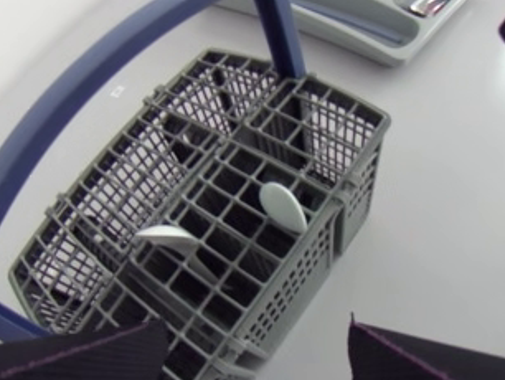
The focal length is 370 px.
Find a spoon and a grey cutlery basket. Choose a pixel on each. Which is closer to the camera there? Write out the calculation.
Spoon: pixel (281, 204), depth ≈ 16.4 cm
Grey cutlery basket: pixel (236, 128), depth ≈ 21.3 cm
Compare the depths: 16.4 < 21.3
Closer to the camera: spoon
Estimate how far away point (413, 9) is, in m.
0.413
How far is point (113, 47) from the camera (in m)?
0.111
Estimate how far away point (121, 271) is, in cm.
18.4
